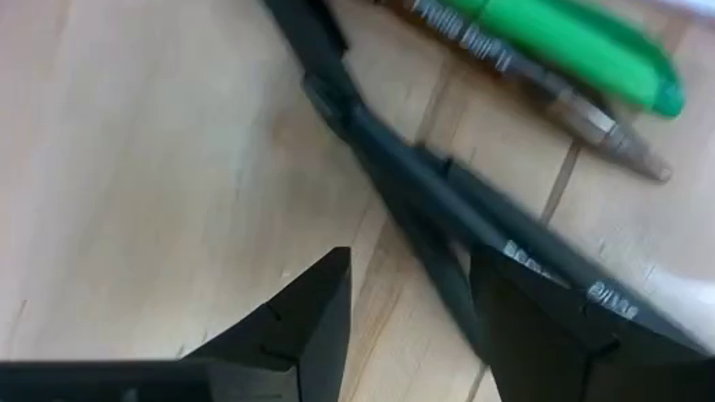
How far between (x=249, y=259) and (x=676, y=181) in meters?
0.129

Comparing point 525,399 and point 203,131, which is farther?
point 203,131

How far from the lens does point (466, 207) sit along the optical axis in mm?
115

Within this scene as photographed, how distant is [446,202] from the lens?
114mm

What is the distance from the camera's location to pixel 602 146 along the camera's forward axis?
125mm

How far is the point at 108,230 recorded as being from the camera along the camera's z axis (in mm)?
114

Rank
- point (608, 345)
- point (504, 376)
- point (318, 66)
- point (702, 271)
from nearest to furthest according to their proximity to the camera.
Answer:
1. point (608, 345)
2. point (504, 376)
3. point (318, 66)
4. point (702, 271)

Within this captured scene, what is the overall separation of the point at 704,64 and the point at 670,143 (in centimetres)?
2.5

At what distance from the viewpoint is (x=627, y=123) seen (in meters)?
0.126

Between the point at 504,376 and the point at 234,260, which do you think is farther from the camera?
the point at 234,260

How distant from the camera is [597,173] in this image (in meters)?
0.127

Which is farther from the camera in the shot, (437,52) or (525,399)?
(437,52)

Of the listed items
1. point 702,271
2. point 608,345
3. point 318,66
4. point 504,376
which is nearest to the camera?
point 608,345

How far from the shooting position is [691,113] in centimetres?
12.8

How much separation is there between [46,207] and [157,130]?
33 millimetres

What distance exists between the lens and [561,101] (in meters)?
0.117

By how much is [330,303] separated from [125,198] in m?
0.067

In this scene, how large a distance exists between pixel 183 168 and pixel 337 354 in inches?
2.42

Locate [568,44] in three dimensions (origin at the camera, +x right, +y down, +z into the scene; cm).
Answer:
(5.4, -4.0, 11.1)

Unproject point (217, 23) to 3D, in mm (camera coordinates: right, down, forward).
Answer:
(-34, -43, 108)

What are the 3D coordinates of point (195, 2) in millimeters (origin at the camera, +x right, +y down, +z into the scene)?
(-39, -47, 107)

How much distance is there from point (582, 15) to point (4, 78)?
0.141 meters

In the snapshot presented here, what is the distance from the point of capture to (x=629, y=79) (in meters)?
0.113
